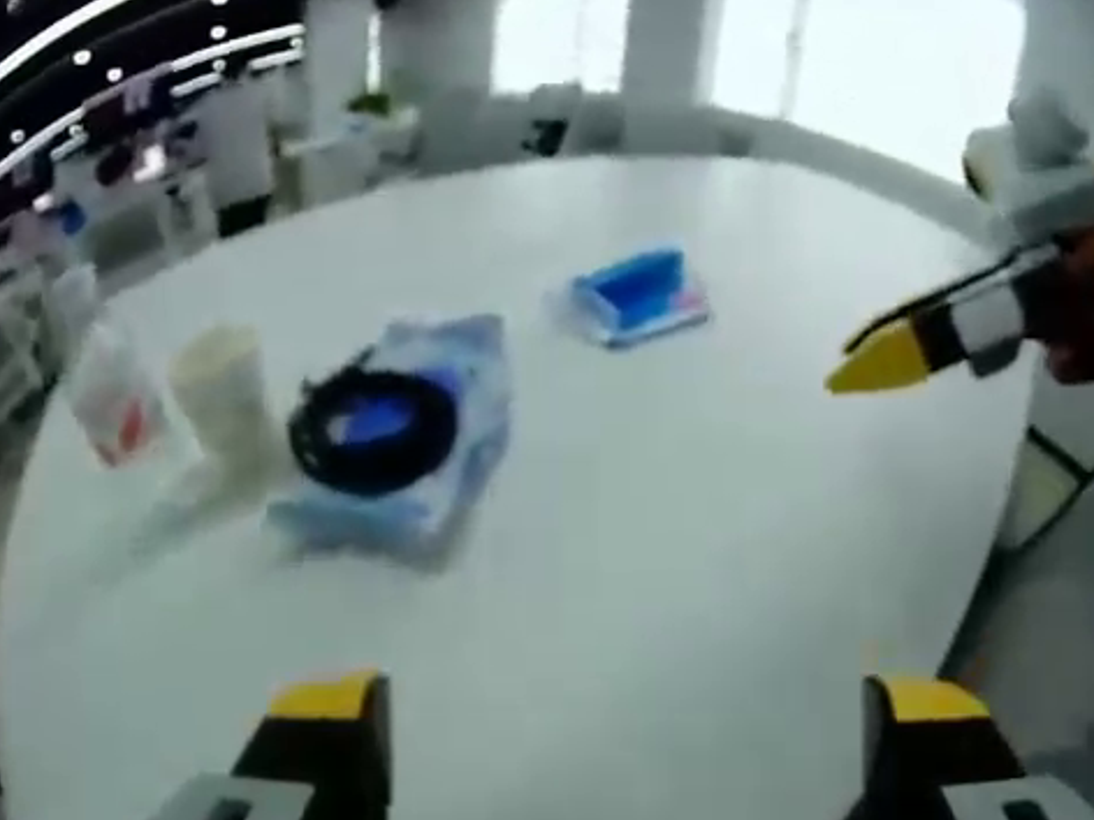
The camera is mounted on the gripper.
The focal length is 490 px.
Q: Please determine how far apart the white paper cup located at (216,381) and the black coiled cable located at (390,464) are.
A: 12.5 cm
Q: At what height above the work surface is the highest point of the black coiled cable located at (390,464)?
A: Its top is 2.5 cm up.
